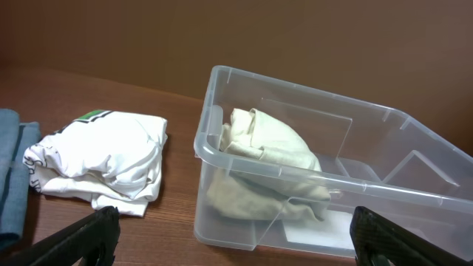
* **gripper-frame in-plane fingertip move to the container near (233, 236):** 0.4 cm left, then 14.7 cm down
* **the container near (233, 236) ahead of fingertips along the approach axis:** 11.7 cm
